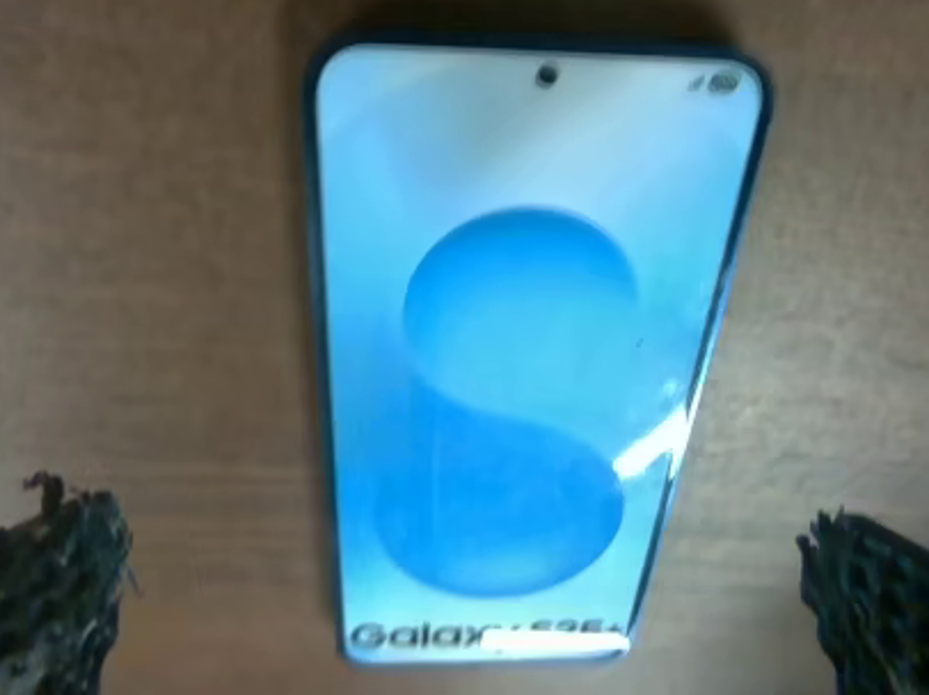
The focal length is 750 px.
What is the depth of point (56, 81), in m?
0.12
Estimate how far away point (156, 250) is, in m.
0.14
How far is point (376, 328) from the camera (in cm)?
14.1
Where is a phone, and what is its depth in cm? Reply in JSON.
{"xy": [534, 165], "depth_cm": 12.6}
